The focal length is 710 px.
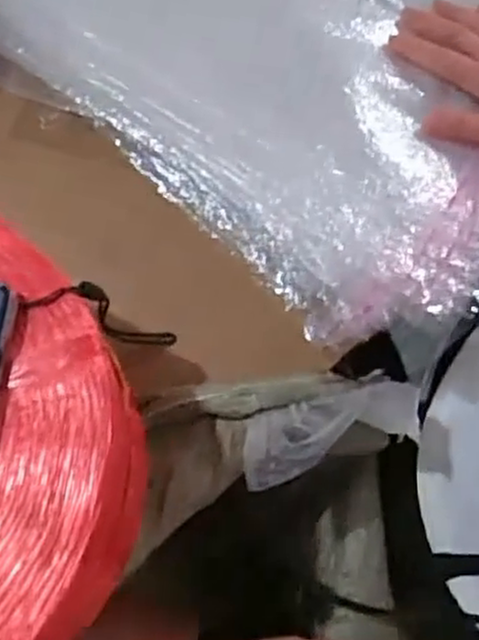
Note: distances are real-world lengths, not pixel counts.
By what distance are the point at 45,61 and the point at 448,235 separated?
30.4cm

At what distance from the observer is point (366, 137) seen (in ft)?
1.597

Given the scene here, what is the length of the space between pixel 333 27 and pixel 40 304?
0.335 meters

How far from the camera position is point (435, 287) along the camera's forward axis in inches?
17.58

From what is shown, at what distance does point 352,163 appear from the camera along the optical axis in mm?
476

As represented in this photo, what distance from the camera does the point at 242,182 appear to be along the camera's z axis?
467 millimetres

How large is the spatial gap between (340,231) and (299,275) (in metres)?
0.039

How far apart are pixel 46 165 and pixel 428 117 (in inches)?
11.35

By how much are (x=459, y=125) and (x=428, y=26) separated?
0.097 m

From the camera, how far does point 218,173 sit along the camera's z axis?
472 millimetres

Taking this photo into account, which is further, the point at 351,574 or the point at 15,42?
the point at 351,574

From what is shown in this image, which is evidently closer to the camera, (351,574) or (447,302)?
(447,302)

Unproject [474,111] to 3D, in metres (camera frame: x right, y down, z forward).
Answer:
(0.177, -0.155, 0.505)

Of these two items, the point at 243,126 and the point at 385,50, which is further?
the point at 385,50

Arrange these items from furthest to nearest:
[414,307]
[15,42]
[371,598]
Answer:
1. [371,598]
2. [15,42]
3. [414,307]

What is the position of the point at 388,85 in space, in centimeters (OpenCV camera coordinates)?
(11.2, -17.6, 51.1)

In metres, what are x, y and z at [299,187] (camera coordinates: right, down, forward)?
(0.039, -0.088, 0.463)

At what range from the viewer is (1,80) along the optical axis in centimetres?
46.6

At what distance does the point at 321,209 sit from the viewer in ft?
1.506

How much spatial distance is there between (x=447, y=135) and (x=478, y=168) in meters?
0.035

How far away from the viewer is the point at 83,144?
1.750ft

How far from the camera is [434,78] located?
1.686 ft

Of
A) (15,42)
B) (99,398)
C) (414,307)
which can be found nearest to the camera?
(99,398)
